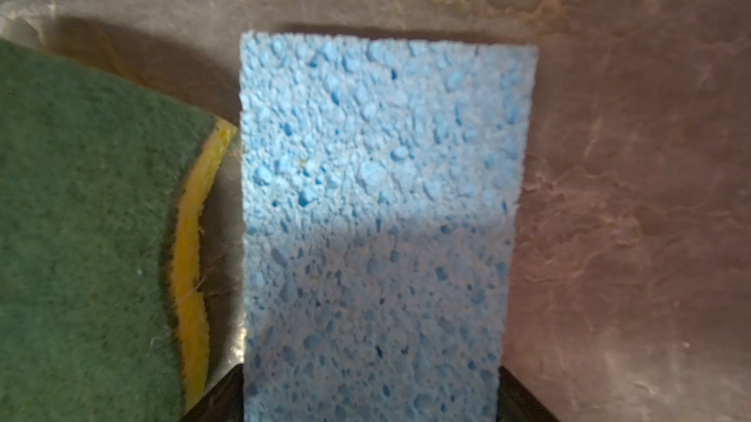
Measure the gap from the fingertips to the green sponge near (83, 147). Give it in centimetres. Roughly 9.7 centimetres.
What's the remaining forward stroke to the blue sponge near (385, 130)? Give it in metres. Roughly 0.010 metres.
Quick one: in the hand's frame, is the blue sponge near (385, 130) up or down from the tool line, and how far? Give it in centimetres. Up by 7.5 centimetres.
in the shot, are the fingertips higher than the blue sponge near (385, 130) No.
